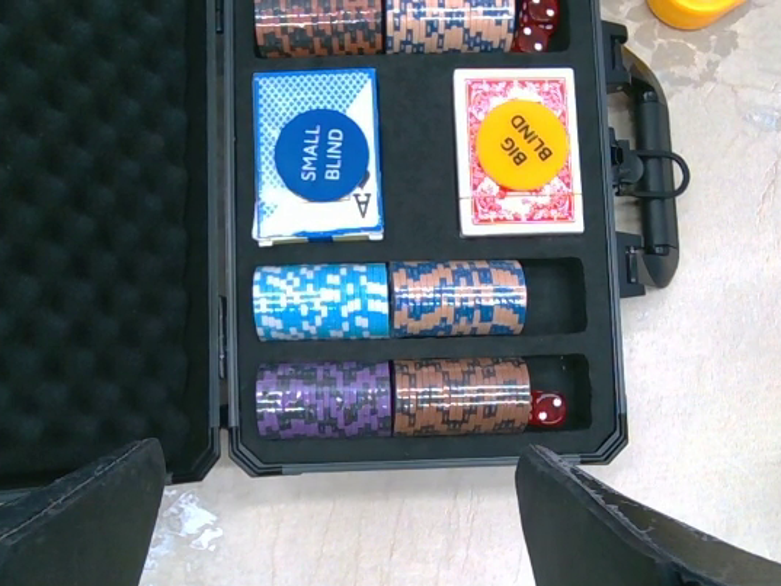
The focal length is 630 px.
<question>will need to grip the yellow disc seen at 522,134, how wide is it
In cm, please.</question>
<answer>Something like 4.8 centimeters.</answer>
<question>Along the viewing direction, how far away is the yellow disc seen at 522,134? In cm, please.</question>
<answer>About 33.0 centimeters.</answer>
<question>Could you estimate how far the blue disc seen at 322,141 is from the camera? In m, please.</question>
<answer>About 0.324 meters from the camera.</answer>
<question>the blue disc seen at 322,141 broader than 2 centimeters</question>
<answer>yes</answer>
